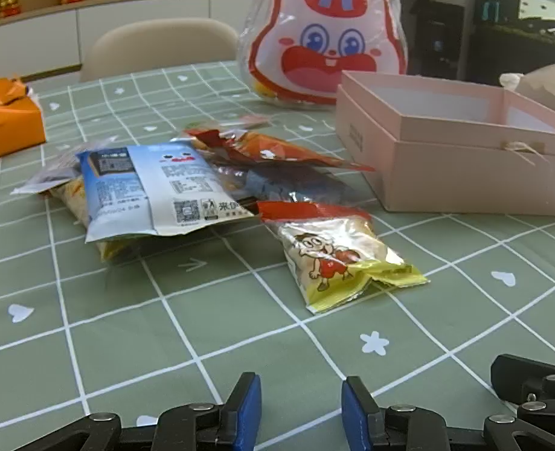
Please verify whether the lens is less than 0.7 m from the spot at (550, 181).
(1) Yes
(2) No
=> (1) Yes
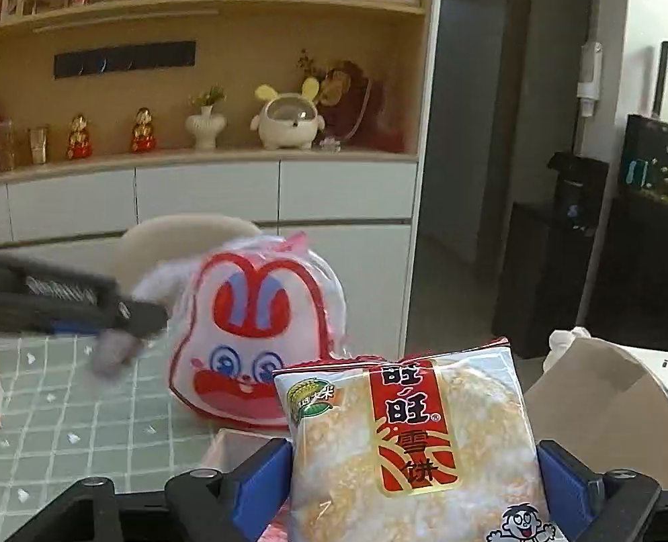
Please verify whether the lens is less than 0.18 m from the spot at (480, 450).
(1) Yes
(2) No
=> (1) Yes
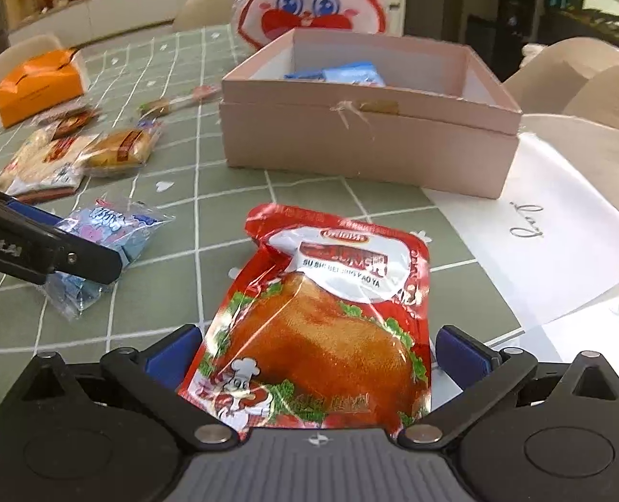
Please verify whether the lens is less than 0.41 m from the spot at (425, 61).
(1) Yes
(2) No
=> (1) Yes
